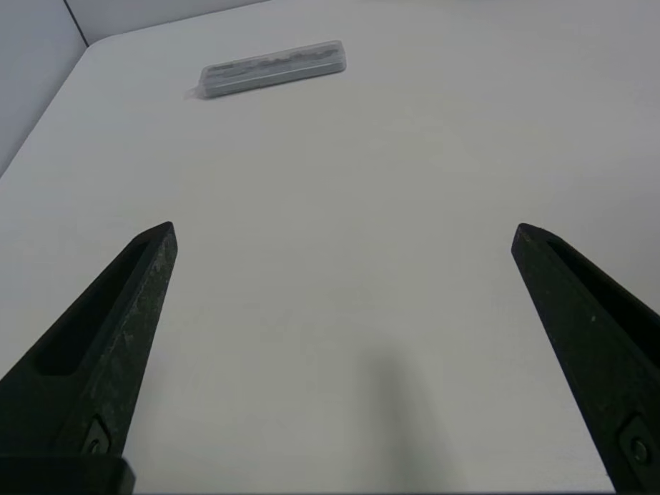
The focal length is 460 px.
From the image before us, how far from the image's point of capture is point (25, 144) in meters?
0.392

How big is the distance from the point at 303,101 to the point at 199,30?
24.7 centimetres

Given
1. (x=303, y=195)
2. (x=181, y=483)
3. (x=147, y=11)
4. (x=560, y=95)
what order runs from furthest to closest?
(x=147, y=11) > (x=560, y=95) > (x=303, y=195) > (x=181, y=483)

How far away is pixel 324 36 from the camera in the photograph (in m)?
0.450

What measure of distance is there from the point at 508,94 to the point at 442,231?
0.144 m

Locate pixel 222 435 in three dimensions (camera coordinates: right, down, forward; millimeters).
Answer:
(-43, 76, 183)

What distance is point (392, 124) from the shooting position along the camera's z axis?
0.322m

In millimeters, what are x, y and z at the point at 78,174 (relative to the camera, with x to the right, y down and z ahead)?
(-193, -56, 342)

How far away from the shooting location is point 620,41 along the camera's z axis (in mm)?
355

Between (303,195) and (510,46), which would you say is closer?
(303,195)

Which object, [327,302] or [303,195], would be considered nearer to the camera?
[327,302]

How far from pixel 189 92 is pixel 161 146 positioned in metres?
0.089

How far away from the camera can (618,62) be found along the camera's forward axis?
334mm

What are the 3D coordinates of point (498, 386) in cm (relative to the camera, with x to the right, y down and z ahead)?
(6.5, 5.4, 18.2)

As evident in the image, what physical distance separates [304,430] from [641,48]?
356 mm

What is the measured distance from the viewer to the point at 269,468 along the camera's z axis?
0.171 m

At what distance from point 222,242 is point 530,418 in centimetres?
17.6

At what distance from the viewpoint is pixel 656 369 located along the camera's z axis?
0.078 metres

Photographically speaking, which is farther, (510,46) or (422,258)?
(510,46)

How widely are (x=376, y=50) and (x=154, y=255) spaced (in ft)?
1.181

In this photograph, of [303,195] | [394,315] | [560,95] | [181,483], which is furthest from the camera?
[560,95]

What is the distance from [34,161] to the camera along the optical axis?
36.8 centimetres

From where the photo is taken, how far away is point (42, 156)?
0.371 metres
